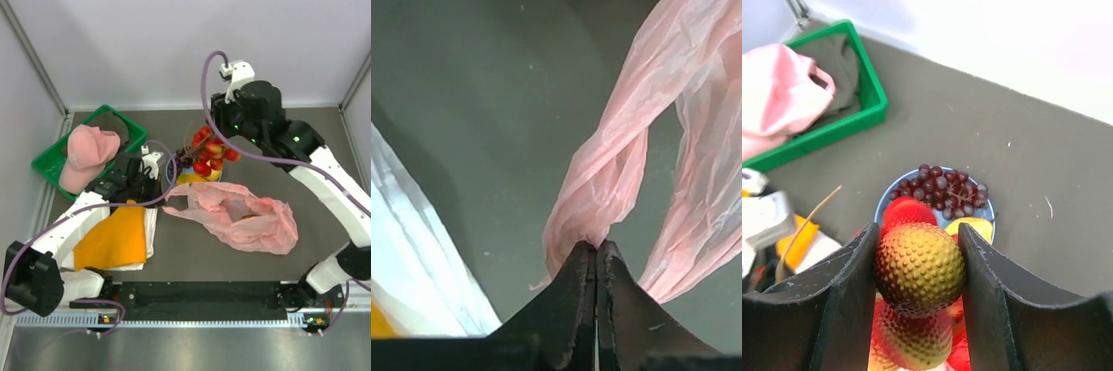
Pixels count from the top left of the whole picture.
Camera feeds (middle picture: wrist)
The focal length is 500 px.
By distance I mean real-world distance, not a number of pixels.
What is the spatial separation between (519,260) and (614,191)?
0.14m

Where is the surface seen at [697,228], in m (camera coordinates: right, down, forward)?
(0.051, 0.015, 0.175)

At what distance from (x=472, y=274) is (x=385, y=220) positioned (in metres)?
0.07

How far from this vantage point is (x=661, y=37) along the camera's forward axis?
0.13m

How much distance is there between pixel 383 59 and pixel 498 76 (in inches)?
2.02

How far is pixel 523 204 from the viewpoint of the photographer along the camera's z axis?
0.841 ft

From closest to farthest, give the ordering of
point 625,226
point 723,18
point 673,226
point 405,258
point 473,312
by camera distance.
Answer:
point 723,18 < point 673,226 < point 405,258 < point 473,312 < point 625,226

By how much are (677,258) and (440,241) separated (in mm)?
105

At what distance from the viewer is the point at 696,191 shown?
0.18m

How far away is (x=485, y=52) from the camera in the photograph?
23.8 centimetres

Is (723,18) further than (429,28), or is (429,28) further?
(429,28)

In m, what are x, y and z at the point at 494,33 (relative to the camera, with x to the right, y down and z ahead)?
(-0.029, -0.071, 0.238)

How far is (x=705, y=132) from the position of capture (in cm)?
19.3

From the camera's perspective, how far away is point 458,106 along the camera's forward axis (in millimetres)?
239

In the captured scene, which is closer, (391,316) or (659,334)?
(659,334)

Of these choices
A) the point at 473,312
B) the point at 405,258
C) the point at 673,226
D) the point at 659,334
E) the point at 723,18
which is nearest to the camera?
the point at 659,334

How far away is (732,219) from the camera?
179mm

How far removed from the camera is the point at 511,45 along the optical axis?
241mm

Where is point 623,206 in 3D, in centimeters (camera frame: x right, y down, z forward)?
(1.8, 0.6, 13.3)

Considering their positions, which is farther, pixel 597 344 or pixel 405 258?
pixel 405 258

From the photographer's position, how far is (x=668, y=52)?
0.13 m

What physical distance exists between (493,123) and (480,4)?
0.06 m

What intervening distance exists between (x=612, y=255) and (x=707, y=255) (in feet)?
0.18
